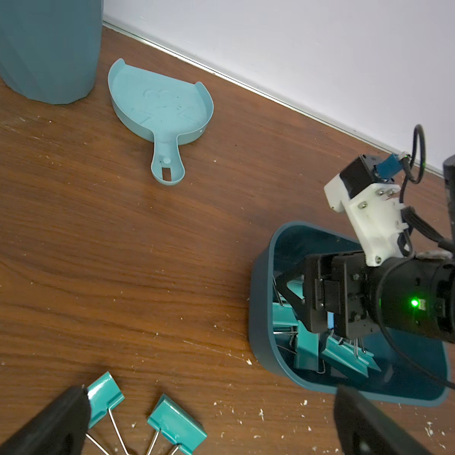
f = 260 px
**Question:** If the light-teal dustpan @ (163, 108) were picked up and set down right beside the teal binder clip @ (170, 421), would it have moved mostly away from the camera or toward the camera?
**Answer:** toward the camera

**Question:** Which of the teal binder clip @ (170, 421) or the light-teal dustpan @ (163, 108) could the wrist camera touch with a longer straight move?
**Answer:** the light-teal dustpan

